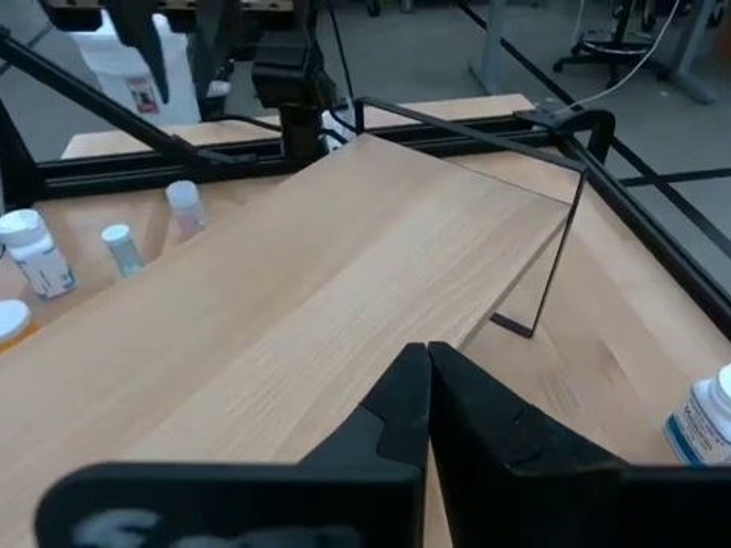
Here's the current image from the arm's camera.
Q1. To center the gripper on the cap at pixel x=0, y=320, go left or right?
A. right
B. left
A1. B. left

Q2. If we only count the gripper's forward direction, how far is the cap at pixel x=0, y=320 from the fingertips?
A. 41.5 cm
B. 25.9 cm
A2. B. 25.9 cm

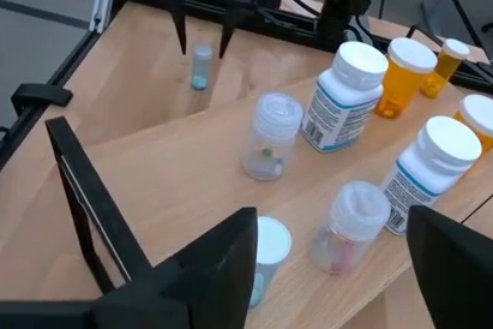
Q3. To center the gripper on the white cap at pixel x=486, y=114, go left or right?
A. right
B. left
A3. A. right

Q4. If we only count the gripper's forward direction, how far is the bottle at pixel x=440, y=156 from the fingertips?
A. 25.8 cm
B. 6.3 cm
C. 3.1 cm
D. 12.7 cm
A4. D. 12.7 cm

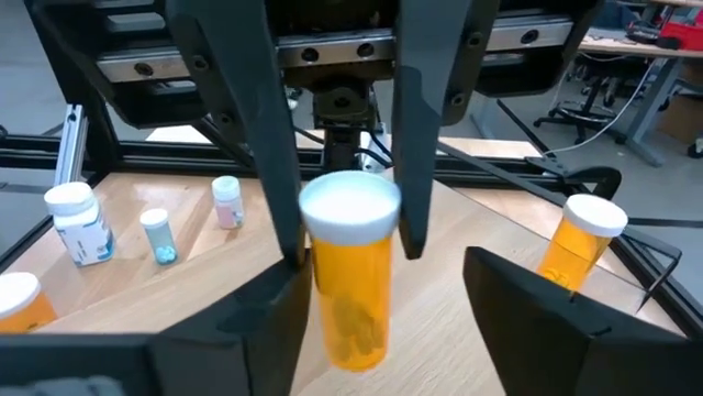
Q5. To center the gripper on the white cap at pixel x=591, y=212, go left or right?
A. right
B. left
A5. A. right

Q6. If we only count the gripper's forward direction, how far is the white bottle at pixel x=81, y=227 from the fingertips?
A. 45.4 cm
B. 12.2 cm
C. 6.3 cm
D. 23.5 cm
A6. D. 23.5 cm

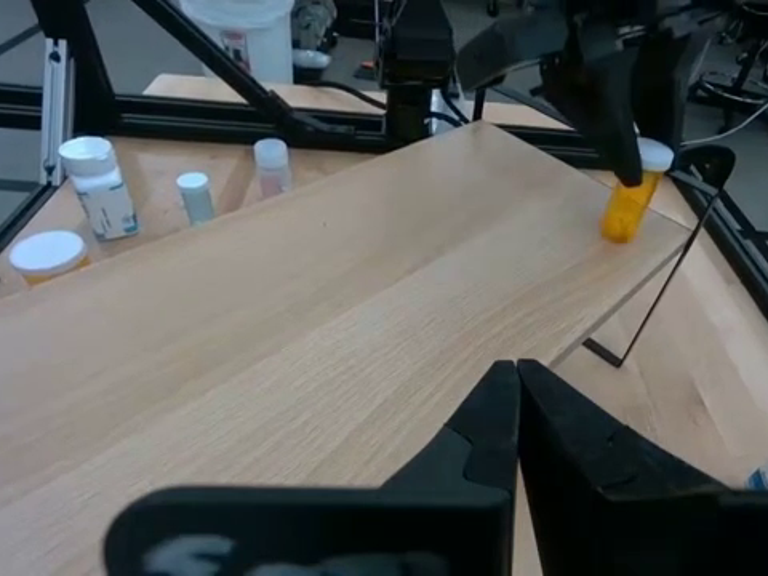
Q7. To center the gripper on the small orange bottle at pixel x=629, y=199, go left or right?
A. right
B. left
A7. A. right

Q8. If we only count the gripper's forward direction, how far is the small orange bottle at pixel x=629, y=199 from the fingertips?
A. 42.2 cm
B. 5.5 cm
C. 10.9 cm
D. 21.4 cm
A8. D. 21.4 cm

